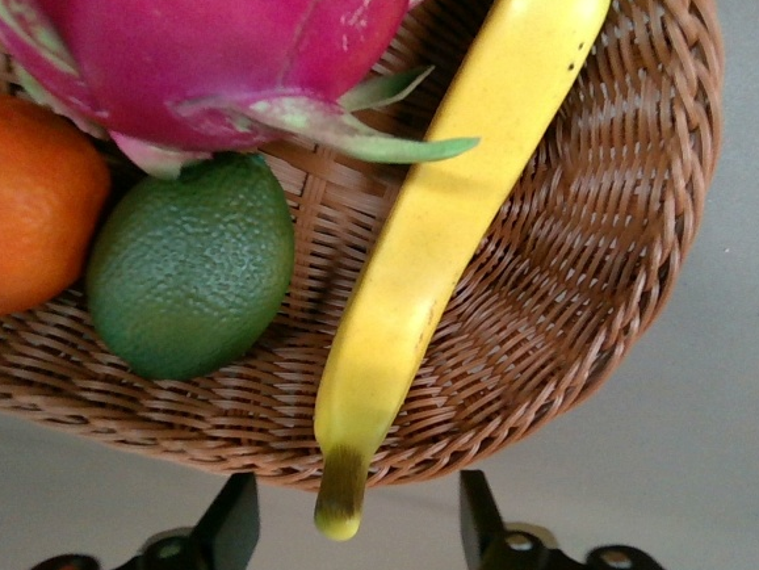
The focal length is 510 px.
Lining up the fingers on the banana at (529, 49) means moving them 5 centimetres right and 14 centimetres up.
